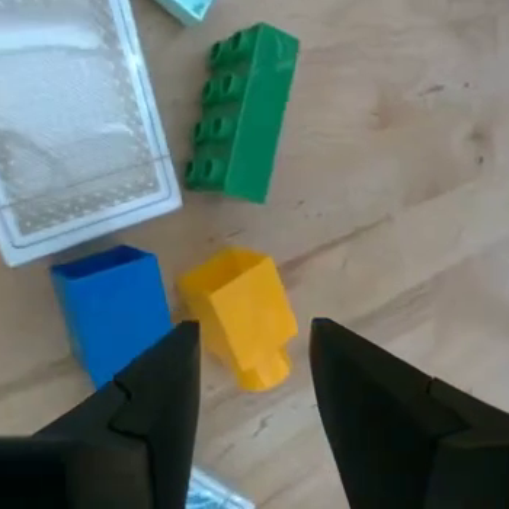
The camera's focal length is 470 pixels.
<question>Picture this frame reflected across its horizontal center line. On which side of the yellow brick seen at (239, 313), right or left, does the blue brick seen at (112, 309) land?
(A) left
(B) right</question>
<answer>A</answer>
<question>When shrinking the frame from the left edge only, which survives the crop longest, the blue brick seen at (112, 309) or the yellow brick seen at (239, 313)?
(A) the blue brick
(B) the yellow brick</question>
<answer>B</answer>
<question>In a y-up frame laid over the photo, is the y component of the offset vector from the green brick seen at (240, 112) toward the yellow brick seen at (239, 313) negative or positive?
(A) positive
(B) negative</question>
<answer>B</answer>
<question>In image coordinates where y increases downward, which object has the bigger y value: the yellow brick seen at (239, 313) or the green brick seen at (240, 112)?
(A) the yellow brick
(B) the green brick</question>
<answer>A</answer>
